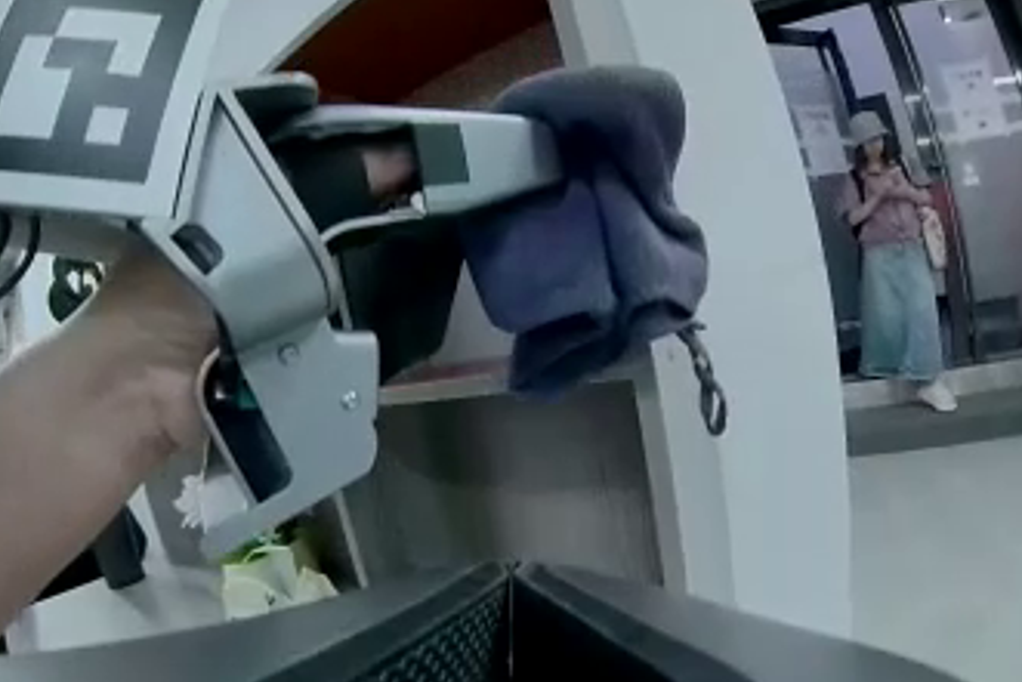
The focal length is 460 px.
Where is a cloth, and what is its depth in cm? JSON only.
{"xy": [588, 270], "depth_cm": 17.7}
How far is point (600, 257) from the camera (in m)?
0.179
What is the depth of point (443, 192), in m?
0.136
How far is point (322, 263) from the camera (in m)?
0.107
